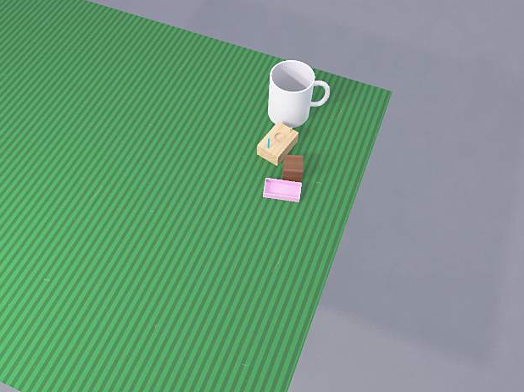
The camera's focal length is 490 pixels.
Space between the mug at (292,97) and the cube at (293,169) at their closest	97 millimetres
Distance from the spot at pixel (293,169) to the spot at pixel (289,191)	46 millimetres
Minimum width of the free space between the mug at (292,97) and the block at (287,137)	13 millimetres
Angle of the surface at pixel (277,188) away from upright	89°
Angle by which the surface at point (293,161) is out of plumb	90°
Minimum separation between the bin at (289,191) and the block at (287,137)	40 millimetres
